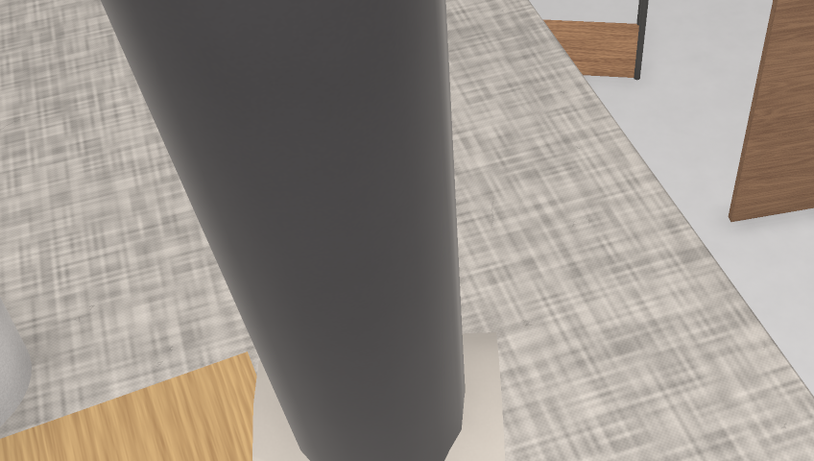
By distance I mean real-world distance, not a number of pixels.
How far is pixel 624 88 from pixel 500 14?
145.1 cm

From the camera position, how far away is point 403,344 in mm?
226

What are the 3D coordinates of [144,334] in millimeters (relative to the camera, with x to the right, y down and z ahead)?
(-138, 55, 561)

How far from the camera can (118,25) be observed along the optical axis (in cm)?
14.9

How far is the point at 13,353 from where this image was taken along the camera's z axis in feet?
1.728

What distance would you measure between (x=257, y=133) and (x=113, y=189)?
513 mm

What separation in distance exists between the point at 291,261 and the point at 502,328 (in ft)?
1.217

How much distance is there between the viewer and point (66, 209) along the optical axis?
2.078ft

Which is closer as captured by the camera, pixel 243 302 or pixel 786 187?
pixel 243 302

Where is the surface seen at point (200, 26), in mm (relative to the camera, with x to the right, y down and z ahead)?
(-26, -26, 136)

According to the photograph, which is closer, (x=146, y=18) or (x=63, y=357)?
(x=146, y=18)

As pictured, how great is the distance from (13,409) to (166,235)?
13.2cm

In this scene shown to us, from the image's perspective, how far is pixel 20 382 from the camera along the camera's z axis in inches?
21.01

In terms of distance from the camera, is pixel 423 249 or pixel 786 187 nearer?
pixel 423 249

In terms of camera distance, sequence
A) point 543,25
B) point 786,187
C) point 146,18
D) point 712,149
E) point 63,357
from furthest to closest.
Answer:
point 712,149 > point 786,187 > point 543,25 > point 63,357 > point 146,18

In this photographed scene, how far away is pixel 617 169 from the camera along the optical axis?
2.053ft

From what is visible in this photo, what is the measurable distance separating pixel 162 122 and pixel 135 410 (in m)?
0.386

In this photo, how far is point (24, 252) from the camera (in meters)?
0.611

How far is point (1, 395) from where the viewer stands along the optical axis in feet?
1.704

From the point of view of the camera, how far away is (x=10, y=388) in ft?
1.722

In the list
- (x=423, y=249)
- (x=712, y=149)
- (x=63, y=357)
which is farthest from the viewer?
(x=712, y=149)

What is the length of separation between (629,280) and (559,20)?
1806 mm

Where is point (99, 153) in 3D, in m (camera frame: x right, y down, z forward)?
(-0.193, -0.048, 0.668)
